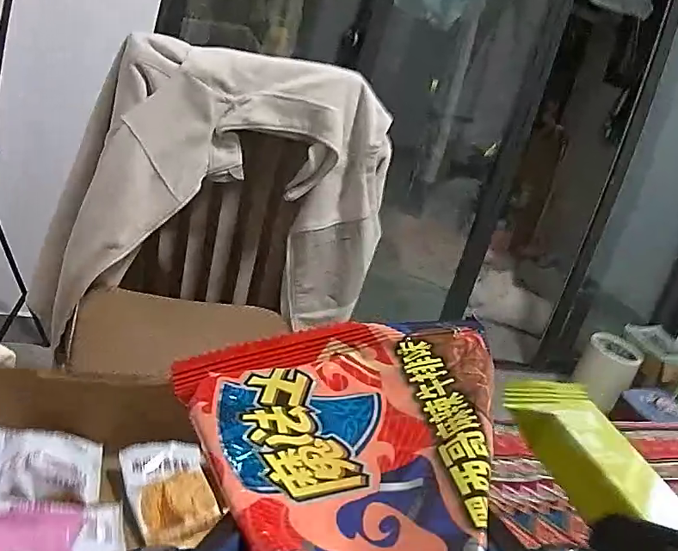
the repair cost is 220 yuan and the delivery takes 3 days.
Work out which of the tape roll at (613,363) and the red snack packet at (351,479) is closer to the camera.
red snack packet
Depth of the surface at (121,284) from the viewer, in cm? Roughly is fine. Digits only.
111
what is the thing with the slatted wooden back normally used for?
it's a chair, so it's normally used for sitting on.
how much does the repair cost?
the repair costs 220 yuan.
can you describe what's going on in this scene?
it's an indoor room with some packaged items in the foreground, including a big bag with chinese writing on it. behind them is a wooden chair with a garment draped over its back, and there are dark-framed glass doors in the background.
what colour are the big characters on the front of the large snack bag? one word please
yellow
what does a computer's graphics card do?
it handles drawing the images and video that show up on the screen.
